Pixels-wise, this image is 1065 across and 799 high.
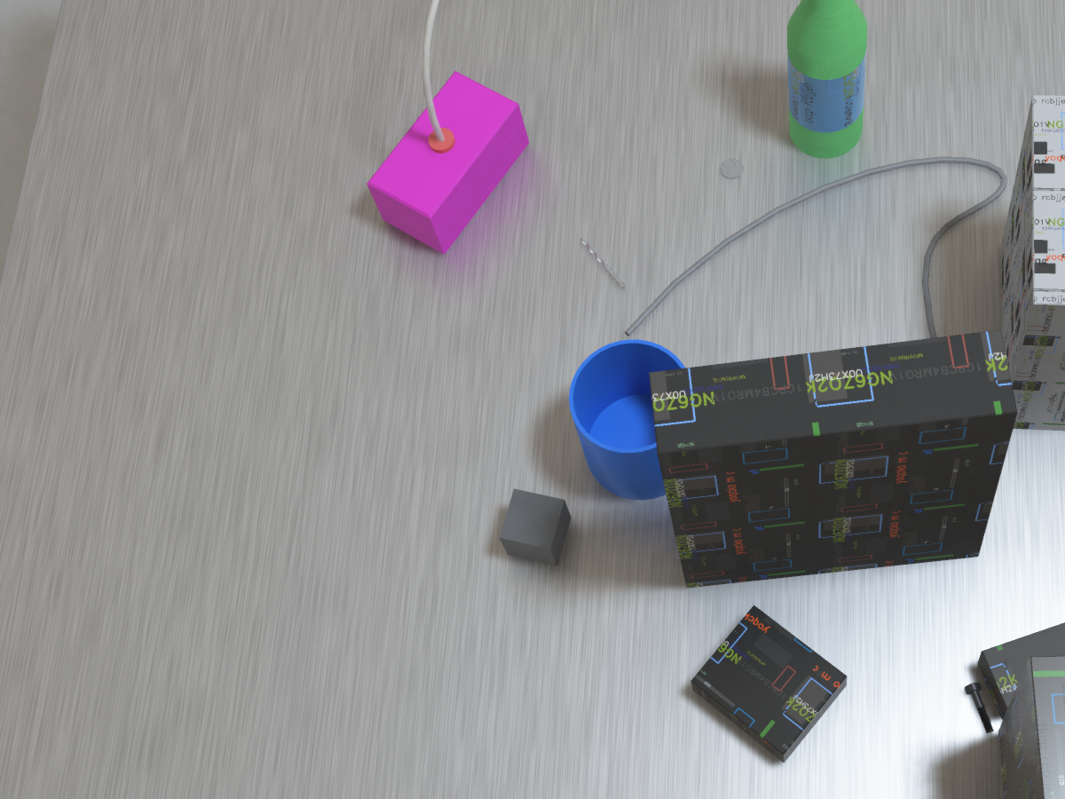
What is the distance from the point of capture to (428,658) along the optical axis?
4.321 ft

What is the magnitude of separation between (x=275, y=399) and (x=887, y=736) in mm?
550

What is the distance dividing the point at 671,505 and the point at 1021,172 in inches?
14.14

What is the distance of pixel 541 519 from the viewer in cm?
130.5

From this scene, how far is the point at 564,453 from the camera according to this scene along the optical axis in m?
1.367

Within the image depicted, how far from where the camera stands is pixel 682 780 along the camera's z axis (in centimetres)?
125.3

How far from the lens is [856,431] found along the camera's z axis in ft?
3.444

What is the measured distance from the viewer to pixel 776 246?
141.2cm

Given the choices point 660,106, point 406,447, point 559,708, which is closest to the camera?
point 559,708

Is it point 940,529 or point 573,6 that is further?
point 573,6

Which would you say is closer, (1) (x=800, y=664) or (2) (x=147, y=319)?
(1) (x=800, y=664)

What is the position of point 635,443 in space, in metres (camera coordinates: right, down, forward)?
(0.080, 0.034, 1.357)

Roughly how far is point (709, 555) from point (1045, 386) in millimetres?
268

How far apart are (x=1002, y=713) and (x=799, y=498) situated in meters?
0.232

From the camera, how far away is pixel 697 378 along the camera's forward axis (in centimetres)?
107.8

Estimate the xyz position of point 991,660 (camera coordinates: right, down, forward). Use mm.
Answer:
(320, 182, 1221)

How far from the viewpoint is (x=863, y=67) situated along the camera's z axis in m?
1.349
